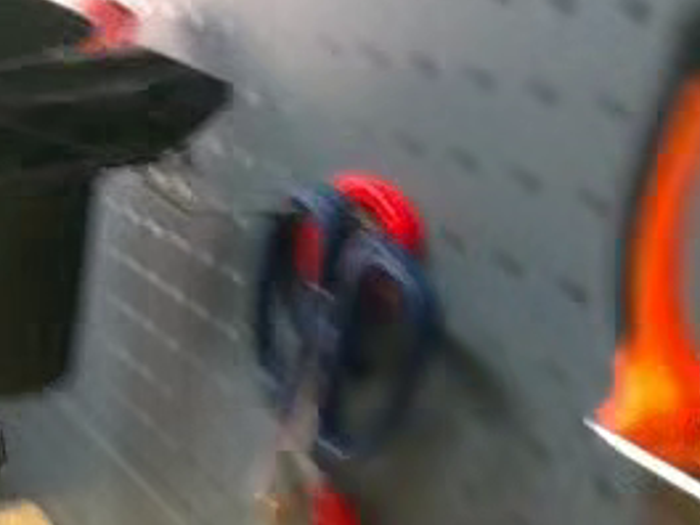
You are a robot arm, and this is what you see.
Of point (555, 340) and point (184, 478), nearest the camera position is point (555, 340).
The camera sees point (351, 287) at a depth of 0.330 meters.
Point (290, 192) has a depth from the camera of 0.371 meters.
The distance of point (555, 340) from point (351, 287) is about 0.075 meters.
